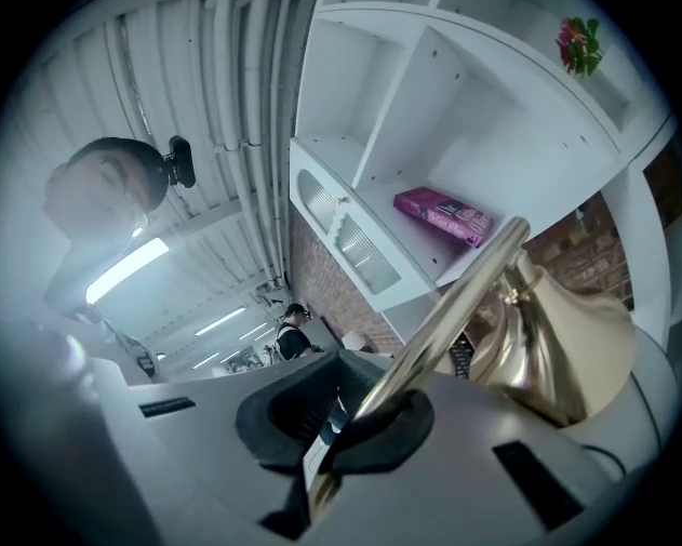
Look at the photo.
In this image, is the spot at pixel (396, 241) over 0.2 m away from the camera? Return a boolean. true
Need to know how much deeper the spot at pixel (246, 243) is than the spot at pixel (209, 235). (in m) approximately 0.63 m
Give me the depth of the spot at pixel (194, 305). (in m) approximately 2.54 m
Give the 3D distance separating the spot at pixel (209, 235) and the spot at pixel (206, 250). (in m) approximately 0.29 m
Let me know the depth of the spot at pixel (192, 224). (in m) approximately 1.31 m
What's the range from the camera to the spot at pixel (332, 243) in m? approximately 0.63 m
